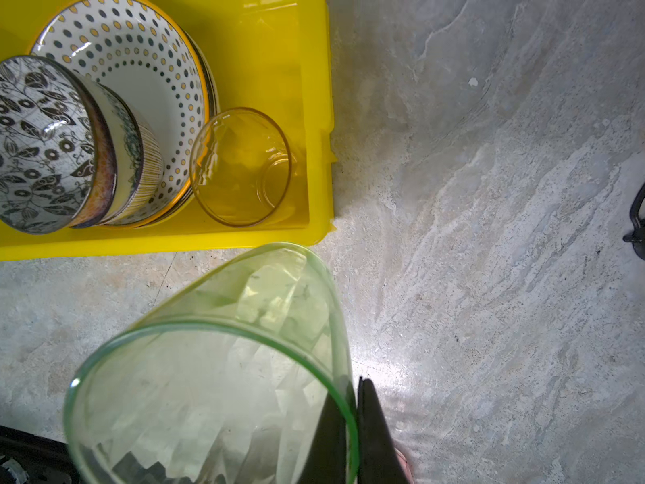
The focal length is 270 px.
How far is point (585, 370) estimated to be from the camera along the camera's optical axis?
0.772 ft

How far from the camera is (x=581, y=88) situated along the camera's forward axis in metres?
0.22

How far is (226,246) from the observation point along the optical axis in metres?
0.21

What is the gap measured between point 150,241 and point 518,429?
1.220 ft

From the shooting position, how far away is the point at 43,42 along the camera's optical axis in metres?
0.29

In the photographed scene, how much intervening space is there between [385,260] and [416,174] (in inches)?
3.48

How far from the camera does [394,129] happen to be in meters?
0.27

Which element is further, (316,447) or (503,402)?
(503,402)

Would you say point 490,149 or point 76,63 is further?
point 76,63

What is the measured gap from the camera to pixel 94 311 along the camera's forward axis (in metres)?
0.38

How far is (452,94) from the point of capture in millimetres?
253

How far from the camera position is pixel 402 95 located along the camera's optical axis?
0.869 feet

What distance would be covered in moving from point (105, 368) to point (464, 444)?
0.32 m

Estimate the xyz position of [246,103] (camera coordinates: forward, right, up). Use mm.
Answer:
(304, -80, 141)

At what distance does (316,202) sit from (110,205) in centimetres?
16.0

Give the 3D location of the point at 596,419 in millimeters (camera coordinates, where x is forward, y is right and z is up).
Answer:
(235, 262, -159)
